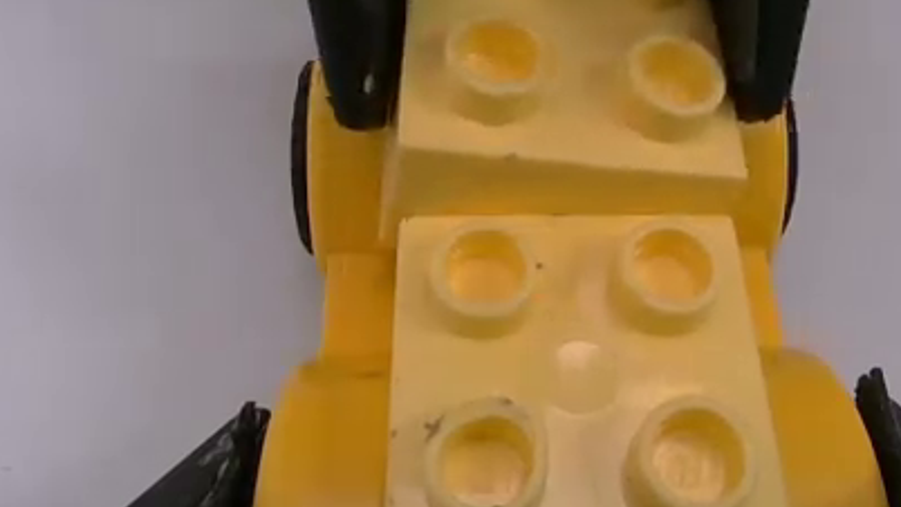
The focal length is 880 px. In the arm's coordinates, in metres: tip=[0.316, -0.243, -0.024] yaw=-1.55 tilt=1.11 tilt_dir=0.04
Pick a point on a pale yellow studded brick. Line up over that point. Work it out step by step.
Pale yellow studded brick: pixel (581, 369)
Where the gripper would land: (536, 458)
Gap right in the image ≈ 0.005 m
Gap up in the image ≈ 0.000 m
Image right, in the arm's axes = (cos(yaw), sin(yaw)) = (cos(-1.55), sin(-1.55)) = (0.021, -1.000)
Image up, in the arm's axes = (-sin(yaw), cos(yaw)) = (1.000, 0.021)
Move = gap right * image right + gap up * image up = 0.005 * (0.021, -1.000) + 0.000 * (1.000, 0.021) = (0.000, -0.005) m
Goal = tip + move = (0.316, -0.243) + (0.000, -0.005) = (0.316, -0.248) m
Length of the move = sqrt(0.000^2 + (-0.005)^2) = 0.005 m
Lined up to begin with (within 0.02 m)? 0.005 < 0.02, so yes
